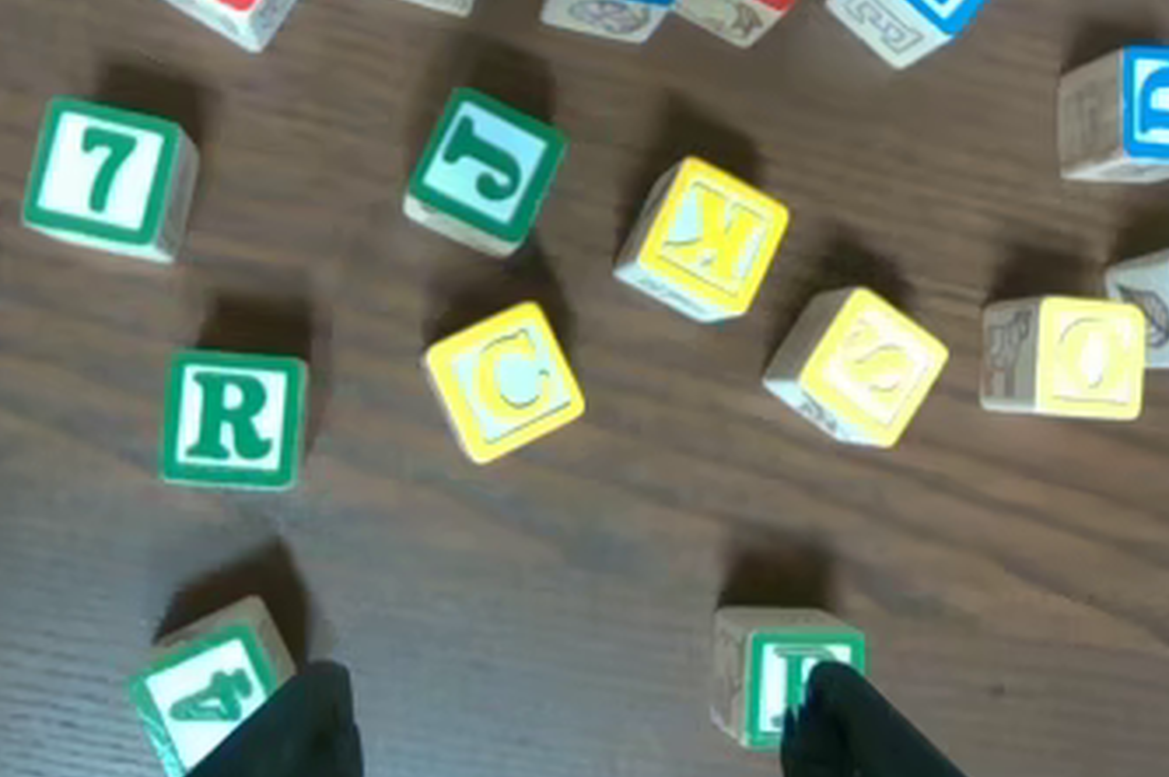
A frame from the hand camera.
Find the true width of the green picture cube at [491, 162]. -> 29 mm
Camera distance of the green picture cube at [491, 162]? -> 269 mm
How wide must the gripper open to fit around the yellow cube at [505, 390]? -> 30 mm
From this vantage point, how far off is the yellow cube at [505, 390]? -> 267 mm
